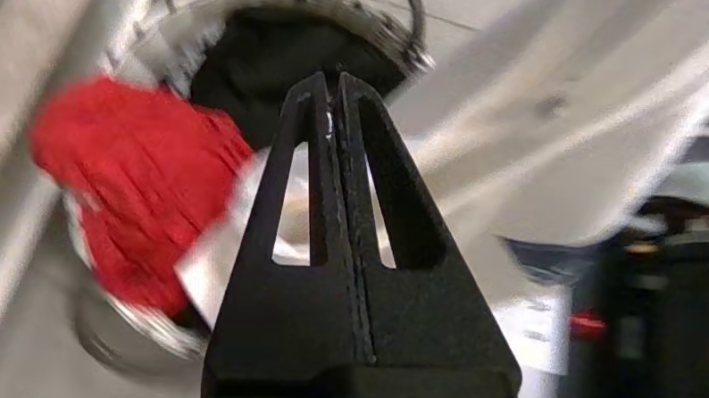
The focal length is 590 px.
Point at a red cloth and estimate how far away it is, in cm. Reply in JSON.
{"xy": [137, 149], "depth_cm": 50.3}
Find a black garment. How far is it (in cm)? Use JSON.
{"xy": [280, 45], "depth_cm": 58.8}
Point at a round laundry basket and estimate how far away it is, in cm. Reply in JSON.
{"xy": [141, 55], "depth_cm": 61.4}
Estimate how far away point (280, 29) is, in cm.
59.6
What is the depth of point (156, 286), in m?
0.512
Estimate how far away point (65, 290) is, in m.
0.776
